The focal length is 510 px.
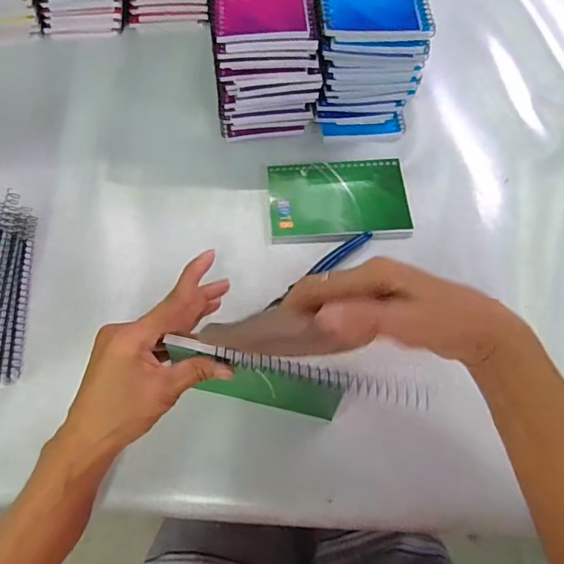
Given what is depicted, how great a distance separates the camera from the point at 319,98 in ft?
1.635

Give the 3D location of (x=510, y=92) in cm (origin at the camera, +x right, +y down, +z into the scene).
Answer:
(23.2, -19.7, 53.4)

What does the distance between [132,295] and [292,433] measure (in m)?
0.180

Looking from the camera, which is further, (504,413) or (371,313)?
(504,413)

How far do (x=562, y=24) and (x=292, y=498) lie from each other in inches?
22.29

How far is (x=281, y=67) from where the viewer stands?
456 millimetres

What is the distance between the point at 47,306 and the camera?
43.5 cm

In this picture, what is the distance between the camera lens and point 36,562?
1.007 feet

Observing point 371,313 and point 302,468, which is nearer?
point 371,313

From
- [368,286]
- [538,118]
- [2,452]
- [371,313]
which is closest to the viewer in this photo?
[371,313]

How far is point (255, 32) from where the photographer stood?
0.430 meters

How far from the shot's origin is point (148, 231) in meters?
0.469

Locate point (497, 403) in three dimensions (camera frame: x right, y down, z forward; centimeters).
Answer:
(13.2, 7.4, 33.4)

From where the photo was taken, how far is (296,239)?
47.0cm

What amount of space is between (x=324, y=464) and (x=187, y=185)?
28.2 cm

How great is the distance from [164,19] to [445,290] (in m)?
0.483

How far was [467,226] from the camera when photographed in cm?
47.6

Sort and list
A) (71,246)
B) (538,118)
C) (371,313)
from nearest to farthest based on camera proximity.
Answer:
(371,313)
(71,246)
(538,118)

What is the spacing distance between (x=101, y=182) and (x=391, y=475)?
37.3 cm

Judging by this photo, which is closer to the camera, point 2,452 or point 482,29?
point 2,452

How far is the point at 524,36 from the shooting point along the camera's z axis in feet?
1.829

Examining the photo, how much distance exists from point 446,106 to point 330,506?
15.72 inches

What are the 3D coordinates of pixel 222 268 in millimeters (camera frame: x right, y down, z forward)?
(-55, -14, 451)
